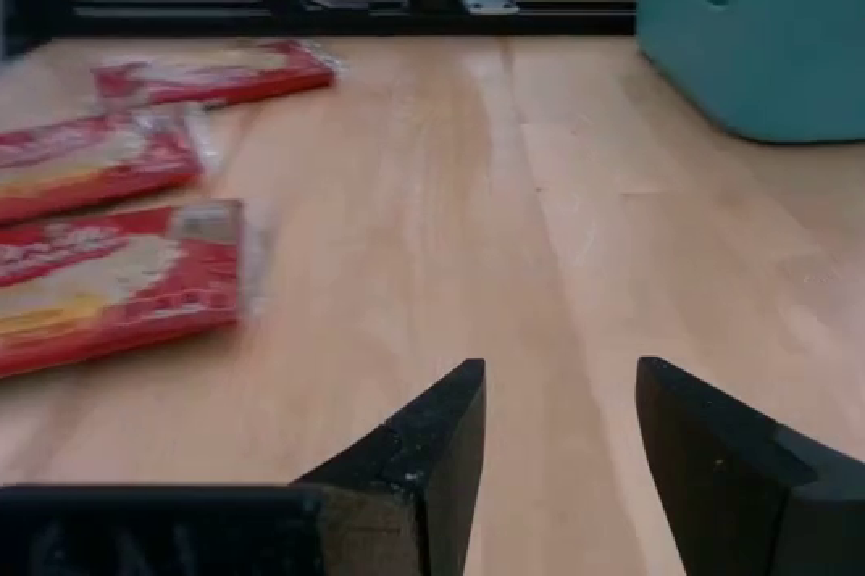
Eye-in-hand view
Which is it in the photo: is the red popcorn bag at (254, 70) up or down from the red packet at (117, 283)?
up

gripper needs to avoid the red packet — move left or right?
right

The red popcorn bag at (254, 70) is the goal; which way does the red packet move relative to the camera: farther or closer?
farther

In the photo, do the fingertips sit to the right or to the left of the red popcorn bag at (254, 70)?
right

